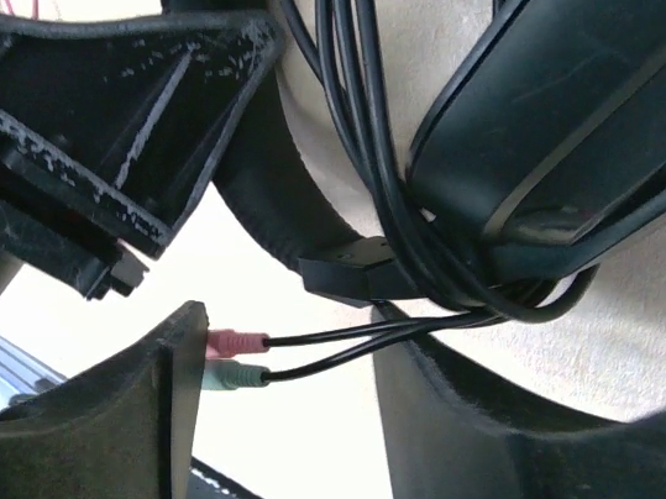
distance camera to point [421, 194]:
4.3 inches
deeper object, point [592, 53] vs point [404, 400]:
Point [404, 400]
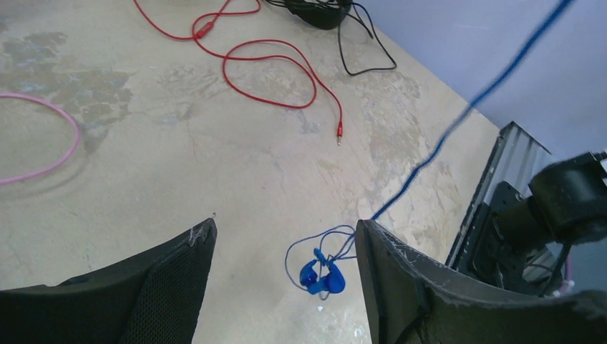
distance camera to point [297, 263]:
12.4 inches
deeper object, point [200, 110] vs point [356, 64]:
Point [356, 64]
